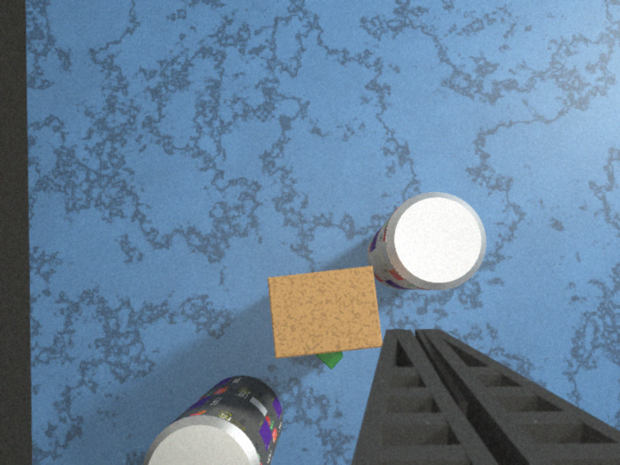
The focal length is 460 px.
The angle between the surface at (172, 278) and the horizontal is 0 degrees.
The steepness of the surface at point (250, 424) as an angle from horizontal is 90 degrees.
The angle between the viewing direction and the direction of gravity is 7 degrees.
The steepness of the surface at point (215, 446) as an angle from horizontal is 0 degrees.
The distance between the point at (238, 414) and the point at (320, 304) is 3.5 inches.
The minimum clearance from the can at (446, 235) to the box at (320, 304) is 0.4 inches.
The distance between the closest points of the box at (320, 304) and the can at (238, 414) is 1.8 inches.
